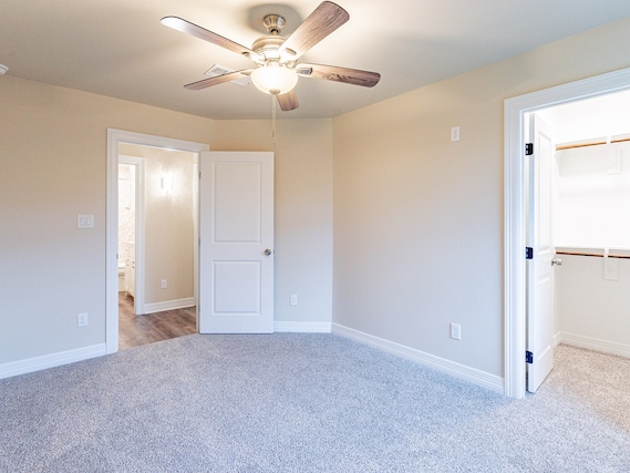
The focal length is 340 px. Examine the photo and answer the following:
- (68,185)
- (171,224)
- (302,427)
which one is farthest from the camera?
(171,224)

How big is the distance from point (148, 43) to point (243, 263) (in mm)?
2217

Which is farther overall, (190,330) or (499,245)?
(190,330)

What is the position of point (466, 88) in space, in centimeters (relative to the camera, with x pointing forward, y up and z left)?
(263, 114, -116)

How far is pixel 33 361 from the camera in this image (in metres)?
2.77

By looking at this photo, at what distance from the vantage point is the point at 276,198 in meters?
3.85

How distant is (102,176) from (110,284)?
3.25ft

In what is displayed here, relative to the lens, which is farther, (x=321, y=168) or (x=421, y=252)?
(x=321, y=168)

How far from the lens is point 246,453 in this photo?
178 centimetres

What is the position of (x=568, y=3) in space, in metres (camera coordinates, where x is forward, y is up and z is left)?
(1.78, 1.21, -1.31)

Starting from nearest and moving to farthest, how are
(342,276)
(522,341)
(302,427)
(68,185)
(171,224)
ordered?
(302,427) < (522,341) < (68,185) < (342,276) < (171,224)

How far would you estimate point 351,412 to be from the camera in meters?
2.18

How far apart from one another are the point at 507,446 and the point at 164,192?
4620mm

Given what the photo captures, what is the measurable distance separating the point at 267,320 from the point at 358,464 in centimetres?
218

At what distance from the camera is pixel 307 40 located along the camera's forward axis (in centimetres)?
163

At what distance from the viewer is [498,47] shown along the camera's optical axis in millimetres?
2233

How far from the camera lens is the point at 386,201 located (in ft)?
10.6

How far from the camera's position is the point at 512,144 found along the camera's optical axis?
7.78 feet

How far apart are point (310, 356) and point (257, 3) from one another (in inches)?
105

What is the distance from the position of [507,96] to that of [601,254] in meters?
1.84

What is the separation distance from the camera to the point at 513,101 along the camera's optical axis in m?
2.36

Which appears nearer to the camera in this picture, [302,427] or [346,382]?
[302,427]

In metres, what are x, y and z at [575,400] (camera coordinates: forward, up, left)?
(2.35, -1.12, -1.78)
